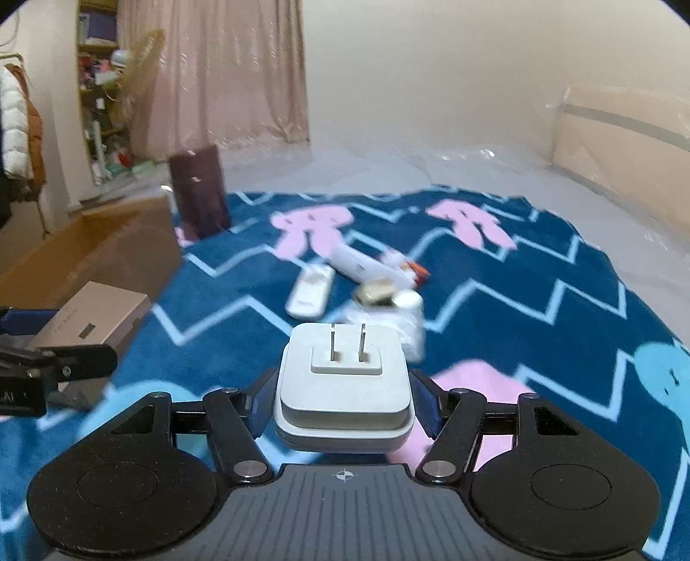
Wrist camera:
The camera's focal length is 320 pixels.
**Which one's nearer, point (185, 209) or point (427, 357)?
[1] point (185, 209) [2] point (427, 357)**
2

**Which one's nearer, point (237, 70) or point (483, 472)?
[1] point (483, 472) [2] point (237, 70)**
1

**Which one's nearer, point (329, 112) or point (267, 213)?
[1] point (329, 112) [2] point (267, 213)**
2

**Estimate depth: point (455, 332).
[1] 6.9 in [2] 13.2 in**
2

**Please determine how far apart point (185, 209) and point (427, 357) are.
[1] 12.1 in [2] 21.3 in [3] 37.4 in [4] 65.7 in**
2

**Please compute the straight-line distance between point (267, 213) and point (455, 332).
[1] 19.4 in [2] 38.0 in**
1

